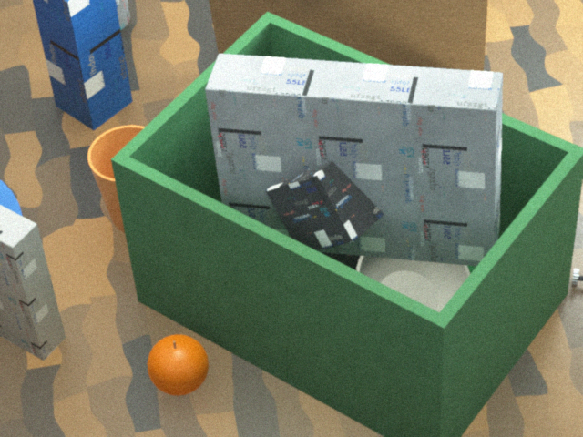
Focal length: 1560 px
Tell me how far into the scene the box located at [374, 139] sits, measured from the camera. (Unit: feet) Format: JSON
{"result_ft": 4.6}
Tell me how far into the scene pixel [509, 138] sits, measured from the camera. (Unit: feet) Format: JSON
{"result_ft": 5.1}
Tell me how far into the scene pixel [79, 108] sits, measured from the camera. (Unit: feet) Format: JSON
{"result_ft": 6.1}
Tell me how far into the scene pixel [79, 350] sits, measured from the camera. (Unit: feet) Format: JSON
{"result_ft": 5.4}
